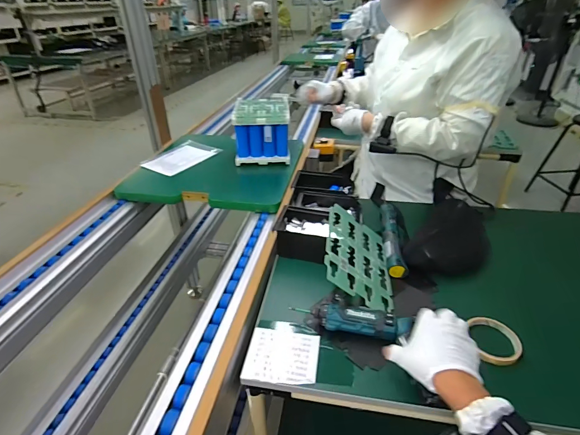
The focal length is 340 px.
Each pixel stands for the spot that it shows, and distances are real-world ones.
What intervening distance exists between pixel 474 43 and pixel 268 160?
0.636m

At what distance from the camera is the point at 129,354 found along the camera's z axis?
3.427 ft

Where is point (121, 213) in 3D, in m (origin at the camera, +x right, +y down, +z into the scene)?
(-0.466, -0.011, 0.927)

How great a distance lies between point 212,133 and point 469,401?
1382 mm

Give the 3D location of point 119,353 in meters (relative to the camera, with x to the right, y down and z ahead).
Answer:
(-0.515, 0.410, 1.013)

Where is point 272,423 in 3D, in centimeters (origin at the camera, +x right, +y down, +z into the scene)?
(-5.4, 63.8, 103.9)

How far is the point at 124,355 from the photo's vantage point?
1.026 metres

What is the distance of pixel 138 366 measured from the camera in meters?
1.058

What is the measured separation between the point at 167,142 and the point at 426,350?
1.177 m

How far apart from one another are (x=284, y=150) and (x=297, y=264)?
0.493m

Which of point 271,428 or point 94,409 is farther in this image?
point 271,428

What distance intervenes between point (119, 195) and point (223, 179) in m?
0.317

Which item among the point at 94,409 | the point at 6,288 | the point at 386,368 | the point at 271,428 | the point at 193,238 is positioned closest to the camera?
the point at 386,368

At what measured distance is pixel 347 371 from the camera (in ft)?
1.774

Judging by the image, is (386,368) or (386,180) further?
(386,180)

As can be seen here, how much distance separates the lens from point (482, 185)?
1566 millimetres

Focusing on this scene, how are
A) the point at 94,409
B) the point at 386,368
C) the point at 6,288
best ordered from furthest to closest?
the point at 94,409 > the point at 6,288 > the point at 386,368

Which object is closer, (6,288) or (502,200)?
(6,288)

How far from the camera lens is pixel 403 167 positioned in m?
1.014

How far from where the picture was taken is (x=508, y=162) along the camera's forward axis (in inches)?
55.36

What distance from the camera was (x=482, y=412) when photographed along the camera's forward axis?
0.374 meters

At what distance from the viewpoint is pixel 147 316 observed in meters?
1.139

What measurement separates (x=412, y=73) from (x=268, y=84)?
175.5cm
